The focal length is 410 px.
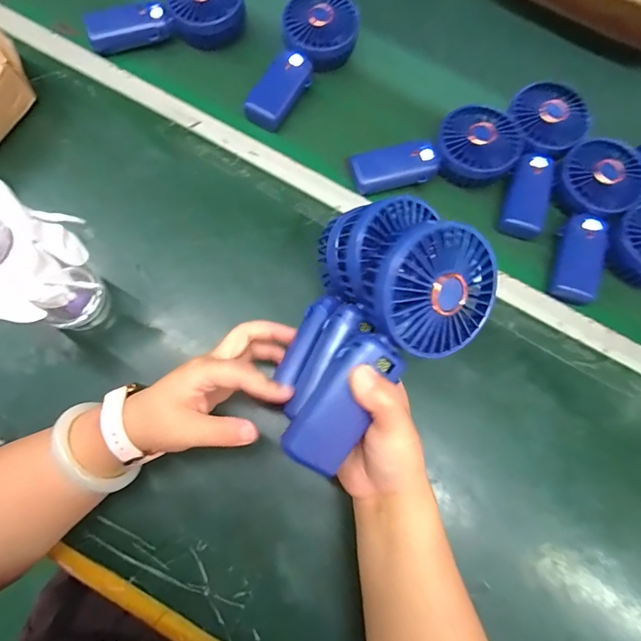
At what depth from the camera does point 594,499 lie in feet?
1.215

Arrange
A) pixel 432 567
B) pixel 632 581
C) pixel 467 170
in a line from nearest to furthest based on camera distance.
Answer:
pixel 432 567 < pixel 632 581 < pixel 467 170

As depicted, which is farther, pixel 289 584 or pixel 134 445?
pixel 289 584

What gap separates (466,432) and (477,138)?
0.998 ft

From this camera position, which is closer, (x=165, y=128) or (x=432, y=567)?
(x=432, y=567)

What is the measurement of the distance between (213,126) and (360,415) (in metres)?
0.378

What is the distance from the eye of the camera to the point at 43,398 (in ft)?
1.275

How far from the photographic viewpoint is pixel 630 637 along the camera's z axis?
0.332 metres

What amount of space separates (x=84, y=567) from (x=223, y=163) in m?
0.400

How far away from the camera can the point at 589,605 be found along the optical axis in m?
0.342

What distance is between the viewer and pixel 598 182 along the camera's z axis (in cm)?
43.8

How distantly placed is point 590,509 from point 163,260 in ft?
1.519

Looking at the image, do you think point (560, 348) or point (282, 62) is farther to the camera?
point (282, 62)

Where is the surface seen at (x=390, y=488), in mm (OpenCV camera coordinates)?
(47, 112, 277)

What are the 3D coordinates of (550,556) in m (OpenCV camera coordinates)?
(0.199, 0.205, 0.359)

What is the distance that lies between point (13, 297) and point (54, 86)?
0.312 meters

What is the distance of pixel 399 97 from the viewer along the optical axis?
21.86 inches

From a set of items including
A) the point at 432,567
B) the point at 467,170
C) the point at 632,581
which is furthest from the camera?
the point at 467,170

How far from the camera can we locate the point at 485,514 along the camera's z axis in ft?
1.231

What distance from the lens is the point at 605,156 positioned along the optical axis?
0.439 m

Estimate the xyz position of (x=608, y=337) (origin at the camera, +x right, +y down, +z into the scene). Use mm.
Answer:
(293, 18, 422)

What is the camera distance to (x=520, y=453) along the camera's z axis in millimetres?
382

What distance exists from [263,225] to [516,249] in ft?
0.932
